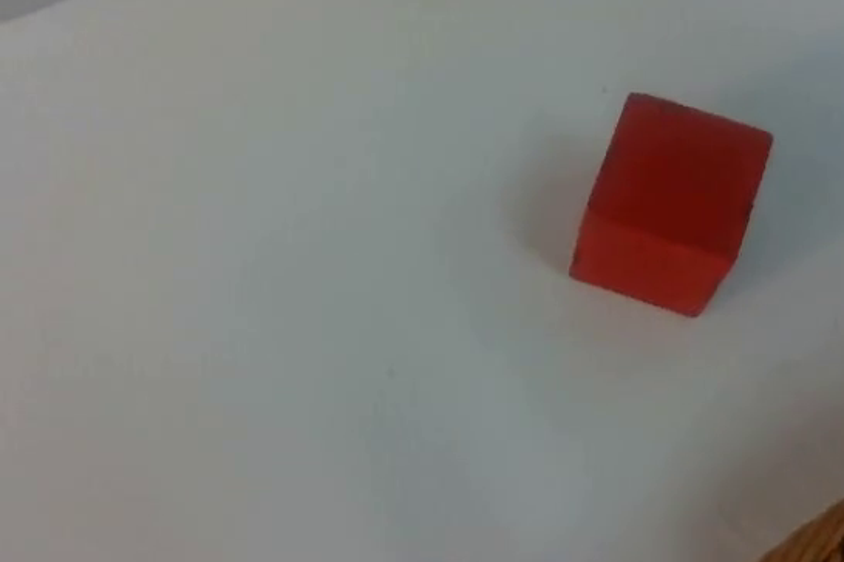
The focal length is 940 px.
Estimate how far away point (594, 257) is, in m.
0.318
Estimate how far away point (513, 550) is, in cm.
30.6
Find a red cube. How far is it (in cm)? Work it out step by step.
Location: (671, 199)
Endpoints: (640, 298), (701, 111)
Apparent size = √((701 - 640)² + (298 - 111)²) = 197 px
Actual size ≈ 6.4 cm
Distance from the camera = focal length · actual size / apparent size = 940 · 6.4 / 197 = 30.5 cm
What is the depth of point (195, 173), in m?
0.346
